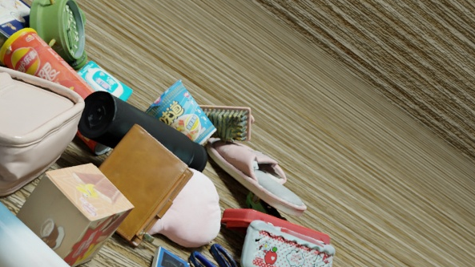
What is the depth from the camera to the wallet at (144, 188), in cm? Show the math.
Edges: (179, 158), (116, 232)
True size across the view ≈ 12.8 cm
Size in the image = √((179 − 116)² + (232 − 158)²) = 97 px
Focal length ≈ 740 px
Distance = focal length × true size ÷ size in the image = 740 × 12.8 ÷ 97 = 97.6 cm
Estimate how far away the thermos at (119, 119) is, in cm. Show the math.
Edges: (83, 109), (205, 165)
True size across the view ≈ 19.7 cm
Size in the image = √((205 − 83)² + (165 − 109)²) = 134 px
Distance = focal length × true size ÷ size in the image = 740 × 19.7 ÷ 134 = 108.8 cm
